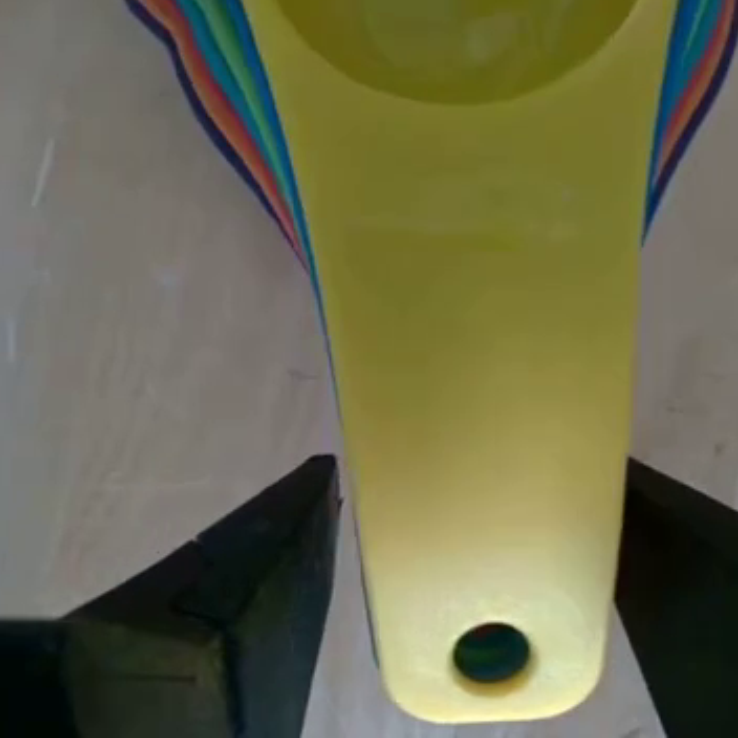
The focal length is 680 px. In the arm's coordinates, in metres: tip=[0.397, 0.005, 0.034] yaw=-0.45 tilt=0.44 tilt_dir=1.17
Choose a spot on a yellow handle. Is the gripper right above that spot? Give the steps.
Yellow handle: pixel (481, 403)
Where the gripper would land: (462, 480)
Gap right in the image ≈ -0.001 m
Gap up in the image ≈ 0.012 m
Image right, in the arm's axes = (cos(yaw), sin(yaw)) = (cos(-0.45), sin(-0.45)) = (0.900, -0.435)
Image up, in the arm's axes = (-sin(yaw), cos(yaw)) = (0.435, 0.900)
Move = gap right × image right + gap up × image up = -0.001 × (0.900, -0.435) + 0.012 × (0.435, 0.900) = (0.004, 0.011) m
Goal = tip + move = (0.397, 0.005) + (0.004, 0.011) = (0.401, 0.016) m
Length of the move = √(0.004² + 0.011²) = 0.012 m
Lined up (within 0.02 m)? 0.012 < 0.02, so yes
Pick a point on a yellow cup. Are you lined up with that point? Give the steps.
Yellow cup: pixel (456, 26)
Where the gripper would land: (462, 480)
Gap right in the image ≈ -0.005 m
Gap up in the image ≈ 0.042 m
Image right, in the arm's axes = (cos(yaw), sin(yaw)) = (cos(-0.45), sin(-0.45)) = (0.900, -0.435)
Image up, in the arm's axes = (-sin(yaw), cos(yaw)) = (0.435, 0.900)
Move = gap right × image right + gap up × image up = -0.005 × (0.900, -0.435) + 0.042 × (0.435, 0.900) = (0.014, 0.040) m
Goal = tip + move = (0.397, 0.005) + (0.014, 0.040) = (0.411, 0.045) m
Length of the move = √(0.014² + 0.040²) = 0.042 m
Lined up (within 0.02 m)? 0.042 ≥ 0.02, so no
